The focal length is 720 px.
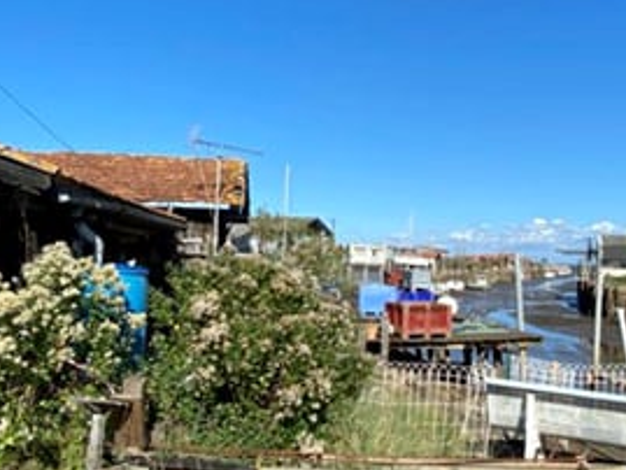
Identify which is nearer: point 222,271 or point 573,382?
point 222,271

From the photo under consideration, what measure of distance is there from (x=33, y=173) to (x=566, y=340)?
89.4 ft

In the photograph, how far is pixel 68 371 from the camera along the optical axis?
19.5 feet

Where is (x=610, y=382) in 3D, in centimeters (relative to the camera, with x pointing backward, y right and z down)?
(-905, 385, 189)

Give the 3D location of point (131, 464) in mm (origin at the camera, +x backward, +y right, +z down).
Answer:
(-5348, -1222, 1571)

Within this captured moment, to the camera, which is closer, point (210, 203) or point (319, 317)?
point (319, 317)

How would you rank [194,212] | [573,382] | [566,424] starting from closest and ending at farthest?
[566,424] → [573,382] → [194,212]

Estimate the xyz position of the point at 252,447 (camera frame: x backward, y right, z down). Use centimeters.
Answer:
(-576, -43, 161)

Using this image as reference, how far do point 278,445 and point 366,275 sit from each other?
757 inches

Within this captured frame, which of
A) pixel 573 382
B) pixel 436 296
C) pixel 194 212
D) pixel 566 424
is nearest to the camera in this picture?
pixel 566 424

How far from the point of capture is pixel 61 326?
5.81m

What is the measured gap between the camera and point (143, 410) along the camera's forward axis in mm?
5963

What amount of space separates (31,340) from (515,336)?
33.9 ft

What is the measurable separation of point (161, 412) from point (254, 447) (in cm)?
97

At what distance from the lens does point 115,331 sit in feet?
19.8

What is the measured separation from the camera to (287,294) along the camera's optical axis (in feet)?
20.8

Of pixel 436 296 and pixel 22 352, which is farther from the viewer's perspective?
pixel 436 296

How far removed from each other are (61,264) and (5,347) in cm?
74

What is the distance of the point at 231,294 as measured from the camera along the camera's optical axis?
20.3 ft

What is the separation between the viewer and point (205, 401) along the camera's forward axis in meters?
6.05

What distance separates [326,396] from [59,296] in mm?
2213

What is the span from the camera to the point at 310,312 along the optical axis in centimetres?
629

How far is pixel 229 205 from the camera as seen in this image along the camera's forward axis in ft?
60.5
